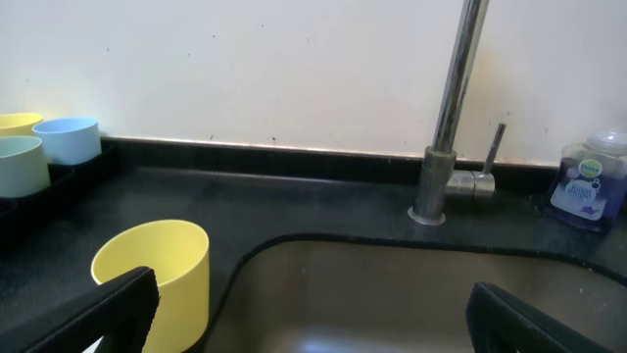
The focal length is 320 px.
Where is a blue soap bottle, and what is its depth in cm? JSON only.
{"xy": [587, 181], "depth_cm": 42.4}
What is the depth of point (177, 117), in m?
0.497
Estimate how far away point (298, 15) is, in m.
0.424
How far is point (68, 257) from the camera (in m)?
0.339
